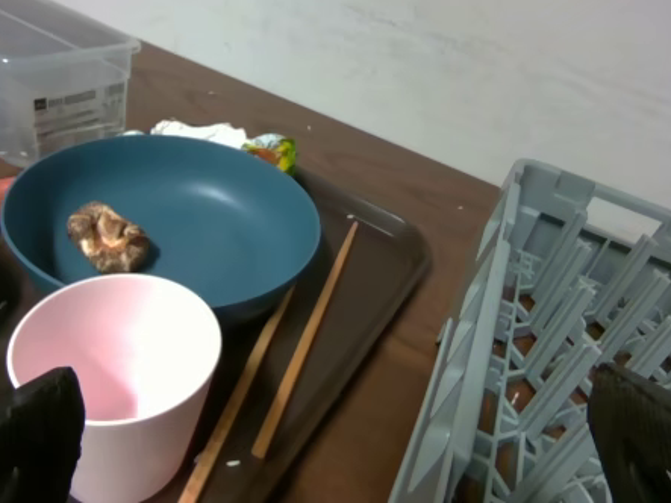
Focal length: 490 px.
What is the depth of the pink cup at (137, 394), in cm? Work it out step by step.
Real size ≈ 9.6 cm
Endpoints: (77, 283), (178, 469)
Size in the image = √((178 − 77)² + (469 − 283)²) = 212 px
Distance = focal length × real size / size in the image = 490 × 9.6 / 212 = 22.2 cm
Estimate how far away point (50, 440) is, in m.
0.08
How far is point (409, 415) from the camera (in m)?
0.30
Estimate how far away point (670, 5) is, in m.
0.47
